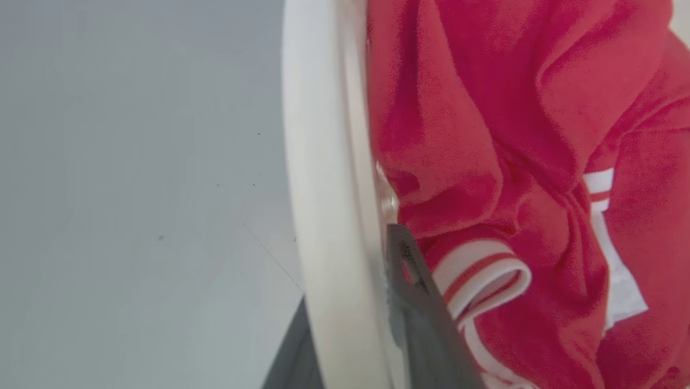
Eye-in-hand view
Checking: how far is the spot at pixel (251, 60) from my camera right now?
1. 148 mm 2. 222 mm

2

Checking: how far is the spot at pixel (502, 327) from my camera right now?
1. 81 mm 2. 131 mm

2

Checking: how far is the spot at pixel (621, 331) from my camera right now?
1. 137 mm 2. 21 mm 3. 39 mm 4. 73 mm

1

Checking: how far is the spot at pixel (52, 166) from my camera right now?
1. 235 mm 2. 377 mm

1

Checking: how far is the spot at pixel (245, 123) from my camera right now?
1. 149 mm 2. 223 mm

2

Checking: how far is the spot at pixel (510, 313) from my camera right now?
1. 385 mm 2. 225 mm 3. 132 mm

3

